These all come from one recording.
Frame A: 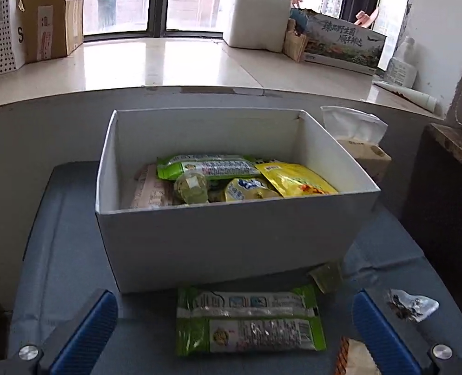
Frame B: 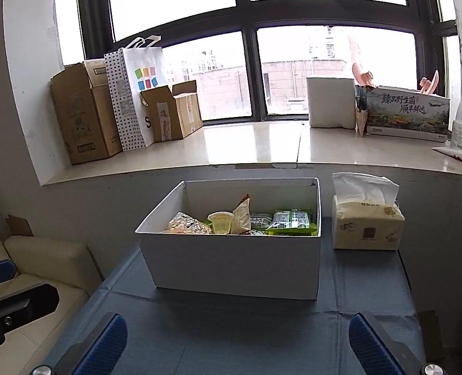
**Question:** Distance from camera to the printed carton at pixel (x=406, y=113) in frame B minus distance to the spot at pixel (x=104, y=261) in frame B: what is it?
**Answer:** roughly -21.1 centimeters

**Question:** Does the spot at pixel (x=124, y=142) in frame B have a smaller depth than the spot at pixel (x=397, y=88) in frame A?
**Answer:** no

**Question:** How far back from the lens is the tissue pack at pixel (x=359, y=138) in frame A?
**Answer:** roughly 45.6 centimeters

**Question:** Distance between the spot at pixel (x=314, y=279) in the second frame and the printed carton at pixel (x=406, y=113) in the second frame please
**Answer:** roughly 67.6 centimeters

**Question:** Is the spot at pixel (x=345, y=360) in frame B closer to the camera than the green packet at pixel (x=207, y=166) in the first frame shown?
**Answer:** yes

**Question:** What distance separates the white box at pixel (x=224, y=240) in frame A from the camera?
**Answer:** roughly 26.2 centimeters

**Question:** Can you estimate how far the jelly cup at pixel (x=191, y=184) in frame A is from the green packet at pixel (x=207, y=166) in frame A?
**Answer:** roughly 4.1 centimeters

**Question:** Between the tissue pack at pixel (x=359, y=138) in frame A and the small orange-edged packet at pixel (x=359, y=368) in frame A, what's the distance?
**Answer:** roughly 36.7 centimeters

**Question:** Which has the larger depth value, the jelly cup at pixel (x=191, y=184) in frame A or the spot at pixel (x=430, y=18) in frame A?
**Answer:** the spot at pixel (x=430, y=18) in frame A

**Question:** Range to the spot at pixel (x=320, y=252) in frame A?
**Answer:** roughly 32.4 centimeters

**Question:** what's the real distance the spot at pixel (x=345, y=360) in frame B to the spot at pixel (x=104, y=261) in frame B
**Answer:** roughly 90.7 centimeters

